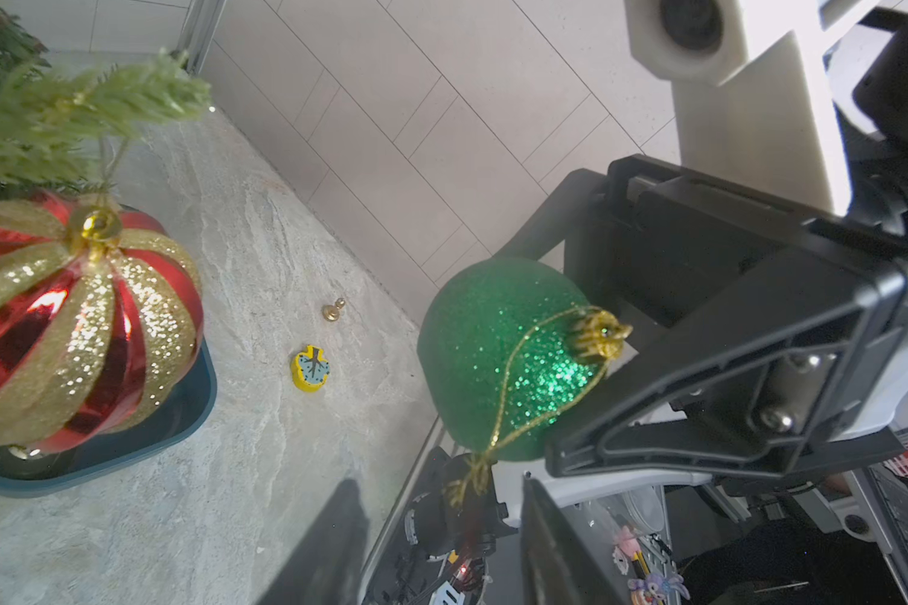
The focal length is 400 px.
The green glitter ornament seen at (512, 322) sits 4.4 in from the camera.
From the image, the width of the green glitter ornament seen at (512, 322) is estimated at 1.8 in.
In this image, the depth of the red-and-gold ornament seen at (41, 319) is roughly 3.9 in.
